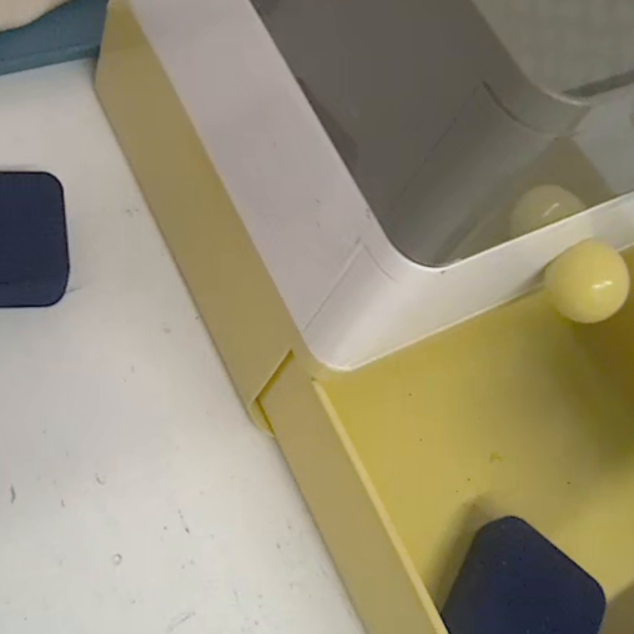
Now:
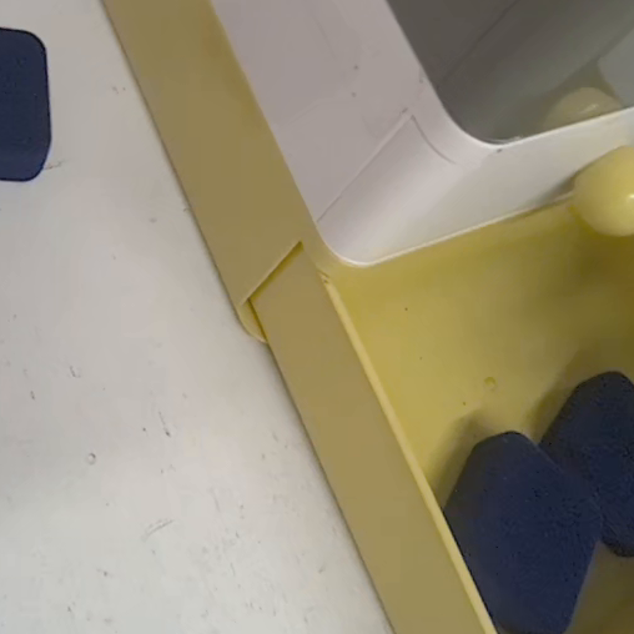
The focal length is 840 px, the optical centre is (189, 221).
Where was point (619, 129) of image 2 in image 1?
[578, 227]
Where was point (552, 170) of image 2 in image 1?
[517, 269]
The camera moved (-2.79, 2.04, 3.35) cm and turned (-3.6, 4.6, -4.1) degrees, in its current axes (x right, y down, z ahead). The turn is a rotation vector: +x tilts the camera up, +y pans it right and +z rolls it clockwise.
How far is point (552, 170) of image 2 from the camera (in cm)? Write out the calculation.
Match in image 1: (517, 269)
Lens distortion: small
Corrected for the turn = (517, 269) rotated by (3.6, -4.6, 4.1) degrees = (439, 236)
Disparity in x = 439 - 552 = -113 px
Pixels from centre = 439 - 189 = 250 px
Depth = (focal length * move right - pixels from centre * move ahead) / disparity = (840 * (-2.79) - 250 * 3.35) / (-113) = (-2343.6 - 837.5) / (-113) = -3181.1 / (-113) = 28.2 cm
